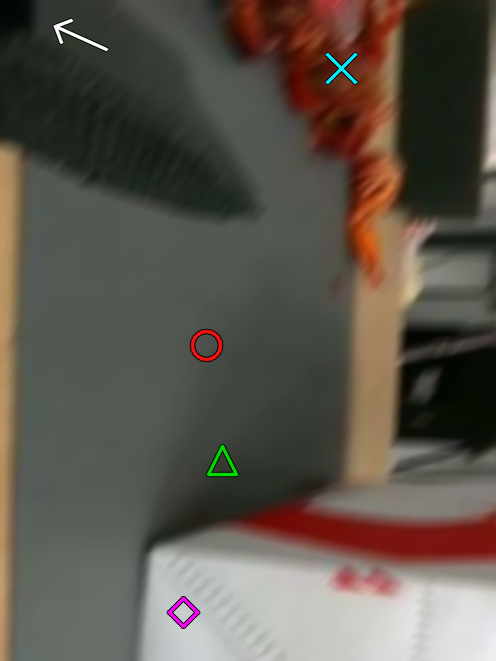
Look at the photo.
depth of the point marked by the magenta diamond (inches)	10
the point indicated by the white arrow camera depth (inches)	3
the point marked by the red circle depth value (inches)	12
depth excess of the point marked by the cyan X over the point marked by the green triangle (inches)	4
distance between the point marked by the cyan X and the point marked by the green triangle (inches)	11
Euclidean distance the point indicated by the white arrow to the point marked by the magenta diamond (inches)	9
